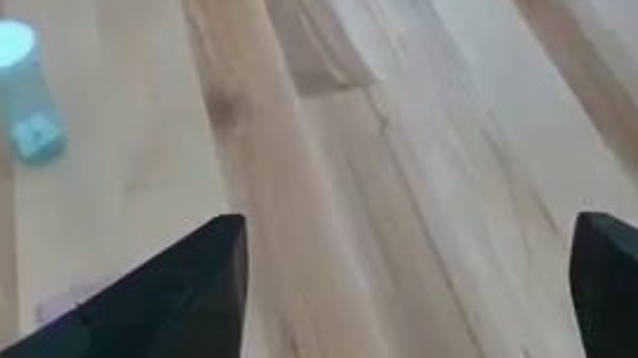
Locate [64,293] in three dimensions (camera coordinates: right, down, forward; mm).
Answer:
(-98, 44, 303)

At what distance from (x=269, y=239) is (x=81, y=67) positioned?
5.39 inches

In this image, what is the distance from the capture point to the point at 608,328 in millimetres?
93

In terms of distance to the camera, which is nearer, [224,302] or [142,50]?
[224,302]

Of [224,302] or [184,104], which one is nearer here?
[224,302]

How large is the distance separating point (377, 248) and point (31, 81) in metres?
0.155

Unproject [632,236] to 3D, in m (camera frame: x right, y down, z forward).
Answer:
(0.039, 0.007, 0.094)

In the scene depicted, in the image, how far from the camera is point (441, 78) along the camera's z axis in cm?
37.4

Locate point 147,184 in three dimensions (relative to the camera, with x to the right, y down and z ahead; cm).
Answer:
(-7.4, 0.2, 33.4)

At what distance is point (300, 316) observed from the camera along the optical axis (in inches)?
11.79

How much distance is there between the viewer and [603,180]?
1.115 feet

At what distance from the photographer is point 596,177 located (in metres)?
0.341

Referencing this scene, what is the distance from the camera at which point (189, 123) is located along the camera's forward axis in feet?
1.165

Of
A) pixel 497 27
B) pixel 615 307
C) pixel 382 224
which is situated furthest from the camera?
pixel 497 27

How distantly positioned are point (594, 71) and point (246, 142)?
18.0 cm

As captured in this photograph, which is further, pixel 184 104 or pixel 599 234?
pixel 184 104

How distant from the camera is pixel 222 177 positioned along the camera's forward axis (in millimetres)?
337

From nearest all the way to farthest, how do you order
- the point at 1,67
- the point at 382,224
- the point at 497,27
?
the point at 1,67 → the point at 382,224 → the point at 497,27

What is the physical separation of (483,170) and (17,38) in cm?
20.4

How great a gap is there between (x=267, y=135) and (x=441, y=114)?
0.083m

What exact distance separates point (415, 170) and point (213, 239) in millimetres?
252

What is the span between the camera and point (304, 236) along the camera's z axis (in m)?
0.320

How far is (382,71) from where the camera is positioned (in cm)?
37.7
